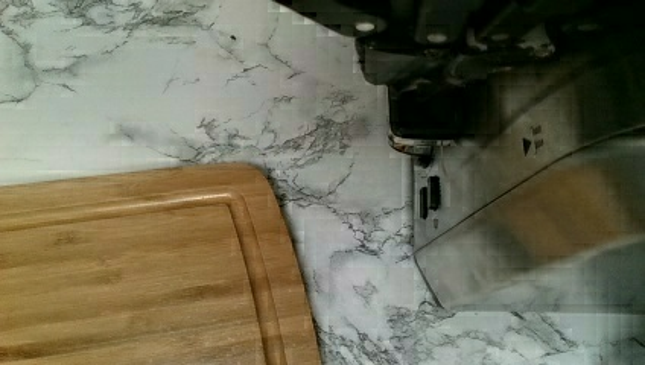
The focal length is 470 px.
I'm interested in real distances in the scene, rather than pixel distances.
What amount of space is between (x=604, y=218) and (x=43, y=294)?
23.9 cm

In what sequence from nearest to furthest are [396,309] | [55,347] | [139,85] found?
[55,347] < [396,309] < [139,85]

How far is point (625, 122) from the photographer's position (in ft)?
0.37

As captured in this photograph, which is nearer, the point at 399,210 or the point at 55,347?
the point at 55,347

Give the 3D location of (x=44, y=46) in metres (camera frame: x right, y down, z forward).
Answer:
(-0.178, -0.082, 0.294)

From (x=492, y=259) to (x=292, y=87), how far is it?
17.6 cm

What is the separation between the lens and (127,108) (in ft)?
0.94

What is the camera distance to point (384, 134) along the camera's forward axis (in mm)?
294

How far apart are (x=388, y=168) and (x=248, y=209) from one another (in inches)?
3.54

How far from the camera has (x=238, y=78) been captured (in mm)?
298

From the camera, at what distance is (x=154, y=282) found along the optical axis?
23.4 cm

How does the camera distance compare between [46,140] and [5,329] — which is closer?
[5,329]

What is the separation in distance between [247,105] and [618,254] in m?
0.22

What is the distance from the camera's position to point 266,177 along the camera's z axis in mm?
278

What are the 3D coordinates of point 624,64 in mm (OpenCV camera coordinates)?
(72, -27, 114)

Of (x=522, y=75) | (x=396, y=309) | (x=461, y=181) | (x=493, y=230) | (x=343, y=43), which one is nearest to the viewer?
(x=522, y=75)

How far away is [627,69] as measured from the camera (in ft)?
0.37

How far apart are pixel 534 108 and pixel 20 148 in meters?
0.27

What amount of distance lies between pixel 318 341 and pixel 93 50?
0.22 m

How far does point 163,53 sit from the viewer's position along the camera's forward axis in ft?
0.98

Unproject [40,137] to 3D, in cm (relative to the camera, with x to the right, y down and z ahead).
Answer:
(-16.8, -2.3, 27.4)

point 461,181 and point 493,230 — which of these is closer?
point 493,230

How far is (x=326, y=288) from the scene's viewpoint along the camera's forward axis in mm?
259
